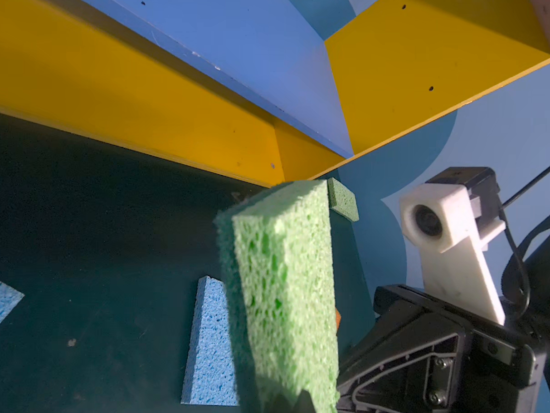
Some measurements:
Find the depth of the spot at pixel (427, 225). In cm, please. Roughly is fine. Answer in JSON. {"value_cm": 16}
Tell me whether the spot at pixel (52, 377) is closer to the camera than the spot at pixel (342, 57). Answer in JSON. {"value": true}
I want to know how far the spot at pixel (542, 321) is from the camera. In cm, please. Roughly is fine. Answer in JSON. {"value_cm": 19}
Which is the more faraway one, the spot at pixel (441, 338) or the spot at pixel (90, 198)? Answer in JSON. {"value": "spot at pixel (90, 198)"}
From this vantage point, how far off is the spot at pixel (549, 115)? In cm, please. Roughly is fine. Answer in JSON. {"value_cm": 58}
